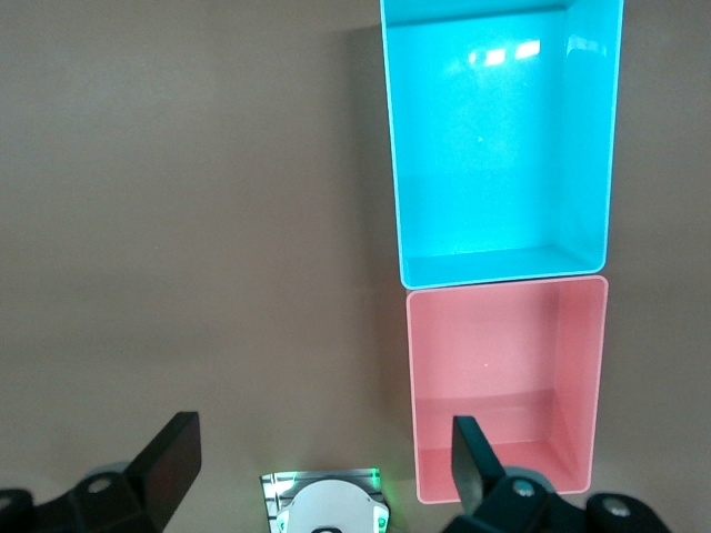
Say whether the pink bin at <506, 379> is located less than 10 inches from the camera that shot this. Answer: no
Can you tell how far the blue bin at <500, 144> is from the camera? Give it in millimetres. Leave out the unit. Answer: 563
